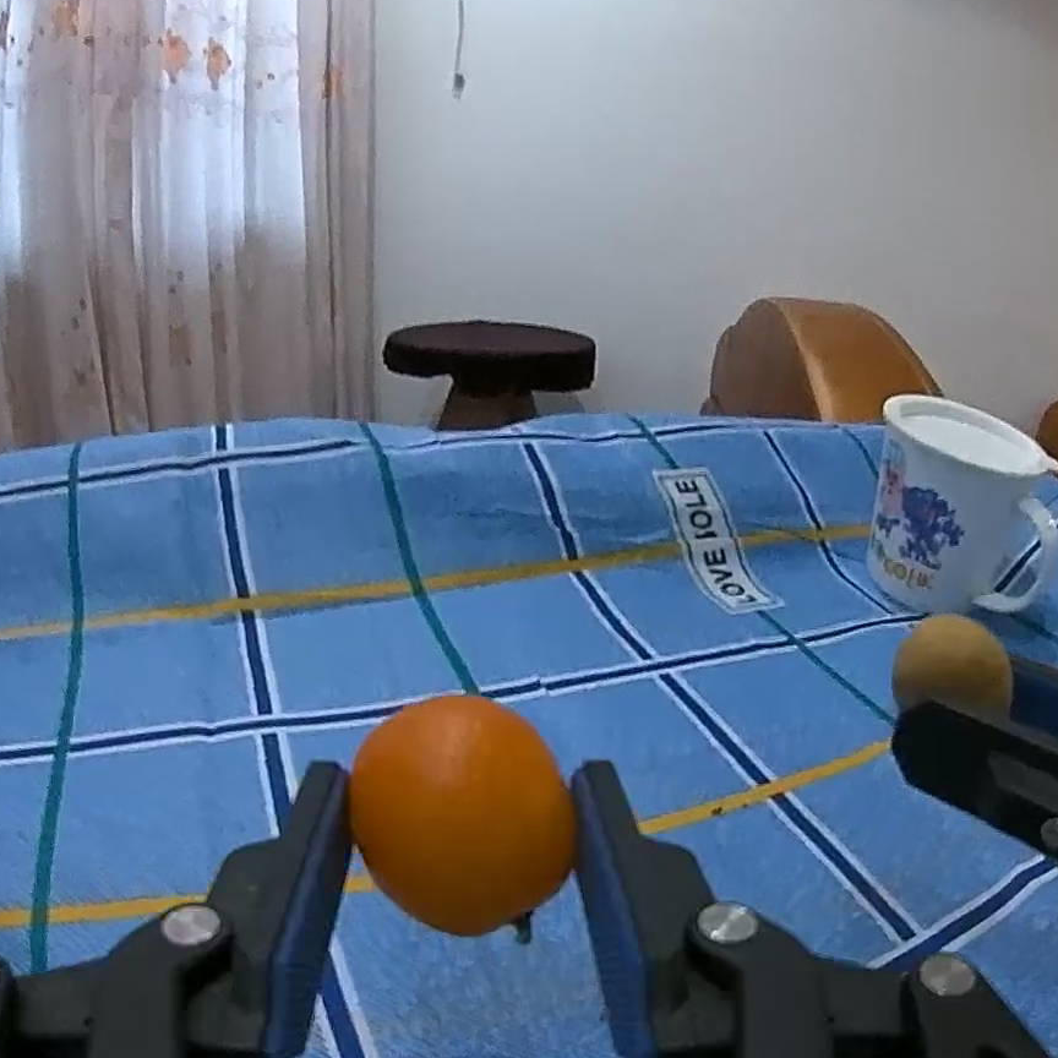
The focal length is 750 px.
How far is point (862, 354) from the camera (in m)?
1.20
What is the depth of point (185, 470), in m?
0.34
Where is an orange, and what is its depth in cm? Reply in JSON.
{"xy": [464, 819], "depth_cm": 10.4}
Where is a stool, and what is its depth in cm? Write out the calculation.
Location: (497, 361)
Endpoints: (399, 374), (594, 374)
Apparent span = 594 - 399 = 195 px
Actual span ≈ 54.3 cm
Distance = focal length × actual span / apparent span = 750 × 54.3 / 195 = 208.8 cm
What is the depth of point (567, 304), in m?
2.34
